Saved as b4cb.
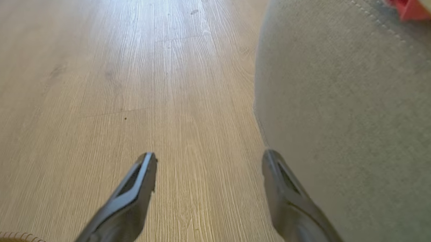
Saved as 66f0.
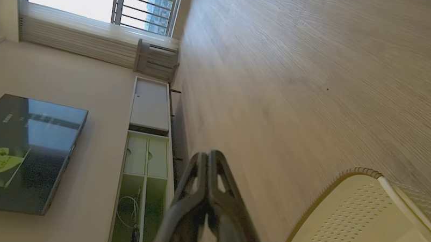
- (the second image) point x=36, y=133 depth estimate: 83 in
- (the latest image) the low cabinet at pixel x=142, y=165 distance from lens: 70 in
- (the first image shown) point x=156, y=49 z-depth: 32 in
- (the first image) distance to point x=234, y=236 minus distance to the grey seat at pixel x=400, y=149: 11 in
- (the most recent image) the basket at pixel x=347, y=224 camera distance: 20 in
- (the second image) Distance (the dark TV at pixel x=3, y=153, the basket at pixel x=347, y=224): 87 in
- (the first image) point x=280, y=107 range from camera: 11 in
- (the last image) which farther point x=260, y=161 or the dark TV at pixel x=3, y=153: The dark TV at pixel x=3, y=153
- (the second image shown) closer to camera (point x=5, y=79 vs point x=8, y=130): Point x=8, y=130
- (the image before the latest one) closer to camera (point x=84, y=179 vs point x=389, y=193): Point x=389, y=193
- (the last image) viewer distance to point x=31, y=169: 71 in
